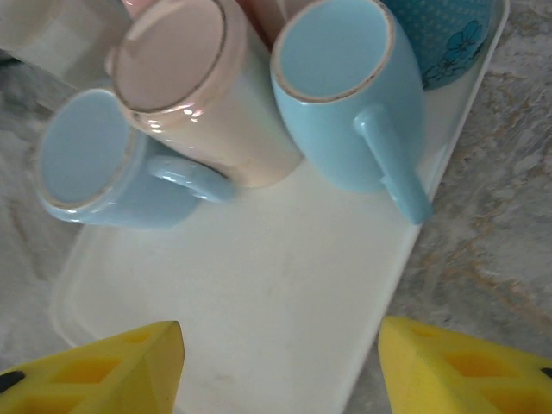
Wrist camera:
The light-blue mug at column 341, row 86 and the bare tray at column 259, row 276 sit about 6.0 inches from each other.
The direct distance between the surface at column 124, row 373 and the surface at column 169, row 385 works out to 1.0 inches.
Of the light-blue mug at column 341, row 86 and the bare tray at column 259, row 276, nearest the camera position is the light-blue mug.
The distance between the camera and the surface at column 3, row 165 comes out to 16.0 inches.
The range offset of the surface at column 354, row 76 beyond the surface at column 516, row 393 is 3.4 inches.
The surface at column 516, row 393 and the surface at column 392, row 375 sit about 1.2 inches from each other.
